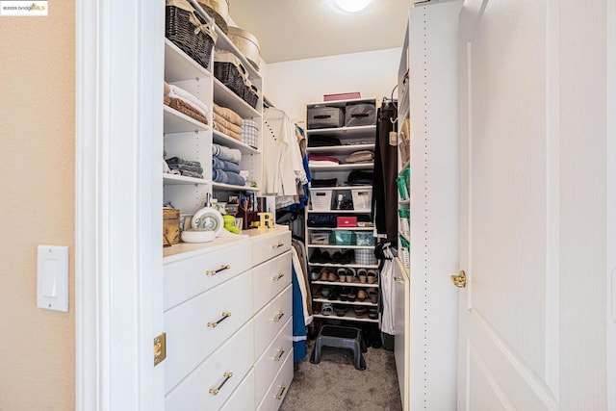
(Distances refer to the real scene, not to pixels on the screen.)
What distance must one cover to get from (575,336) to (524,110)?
0.43m

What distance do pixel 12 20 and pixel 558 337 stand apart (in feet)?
3.57

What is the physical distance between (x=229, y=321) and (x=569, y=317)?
1.01 m

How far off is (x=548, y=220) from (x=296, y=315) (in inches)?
70.5

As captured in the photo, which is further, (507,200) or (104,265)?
(507,200)

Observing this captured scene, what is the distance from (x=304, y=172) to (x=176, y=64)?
124 cm

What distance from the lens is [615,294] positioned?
1.10 feet

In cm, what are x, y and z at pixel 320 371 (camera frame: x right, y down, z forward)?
(9, 124, 200)

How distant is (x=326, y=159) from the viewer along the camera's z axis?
2697mm

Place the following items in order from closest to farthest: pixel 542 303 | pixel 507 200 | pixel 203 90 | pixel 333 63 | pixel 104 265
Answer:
pixel 104 265
pixel 542 303
pixel 507 200
pixel 203 90
pixel 333 63

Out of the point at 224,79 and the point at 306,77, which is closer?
the point at 224,79

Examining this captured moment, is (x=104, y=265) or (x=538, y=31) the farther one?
(x=538, y=31)

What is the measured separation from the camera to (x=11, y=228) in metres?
0.47

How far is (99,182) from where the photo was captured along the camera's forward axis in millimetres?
408

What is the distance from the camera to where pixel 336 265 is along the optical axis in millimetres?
2592

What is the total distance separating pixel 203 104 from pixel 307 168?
1293mm

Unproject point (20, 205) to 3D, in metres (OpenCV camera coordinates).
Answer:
(-0.51, 0.00, 0.47)

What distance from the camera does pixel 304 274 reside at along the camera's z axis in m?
2.21

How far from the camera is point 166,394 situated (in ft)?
2.41

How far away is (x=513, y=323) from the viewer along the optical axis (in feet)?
1.97

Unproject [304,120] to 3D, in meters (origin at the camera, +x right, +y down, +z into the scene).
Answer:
(-0.04, -0.90, 2.82)

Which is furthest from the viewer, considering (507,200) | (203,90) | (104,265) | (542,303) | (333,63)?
(333,63)

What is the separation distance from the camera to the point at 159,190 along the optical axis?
0.50m
